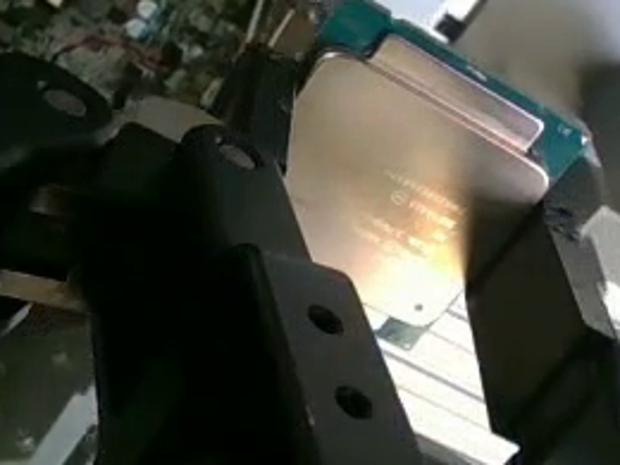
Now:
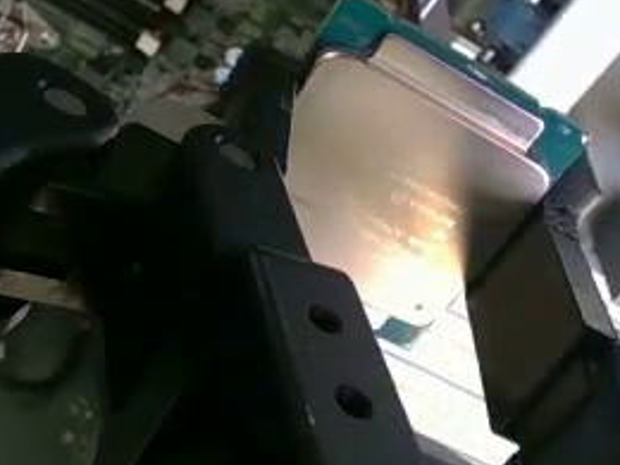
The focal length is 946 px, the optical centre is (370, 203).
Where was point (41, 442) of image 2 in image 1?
out of view
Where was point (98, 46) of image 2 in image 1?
out of view
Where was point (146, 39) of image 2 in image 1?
out of view
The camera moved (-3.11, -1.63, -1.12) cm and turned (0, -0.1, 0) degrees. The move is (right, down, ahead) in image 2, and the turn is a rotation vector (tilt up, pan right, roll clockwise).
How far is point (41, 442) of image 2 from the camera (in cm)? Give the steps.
Same point in image 1: out of view, so can't triangulate
Depth by eye ≈ 37.7 cm
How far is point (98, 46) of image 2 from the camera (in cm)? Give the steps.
Same point in image 1: out of view, so can't triangulate
Depth by eye ≈ 36.7 cm
